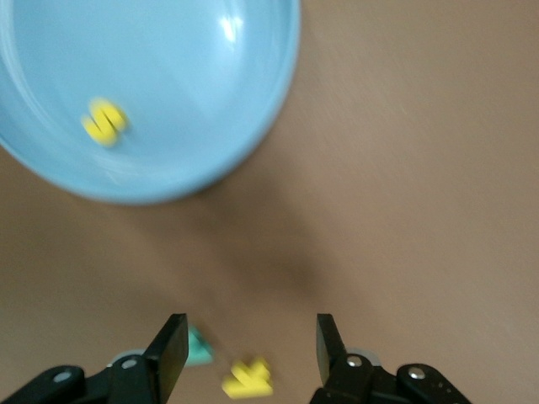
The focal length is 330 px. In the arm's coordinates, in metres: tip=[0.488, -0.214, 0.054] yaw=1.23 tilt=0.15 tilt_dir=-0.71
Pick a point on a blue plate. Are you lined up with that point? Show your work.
Blue plate: at (197, 71)
Where the gripper would land: (262, 274)
Gap right in the image ≈ -0.035 m
Gap up in the image ≈ 0.133 m
Image right, in the arm's axes = (cos(yaw), sin(yaw)) = (cos(1.23), sin(1.23)) = (0.334, 0.942)
Image up, in the arm's axes = (-sin(yaw), cos(yaw)) = (-0.942, 0.334)
Move = gap right × image right + gap up × image up = -0.035 × (0.334, 0.942) + 0.133 × (-0.942, 0.334) = (-0.137, 0.011) m
New position = tip + move = (0.488, -0.214) + (-0.137, 0.011) = (0.351, -0.203) m
Length of the move = √((-0.137)² + 0.011²) = 0.137 m
Lined up (within 0.02 m)? 0.137 ≥ 0.02, so no
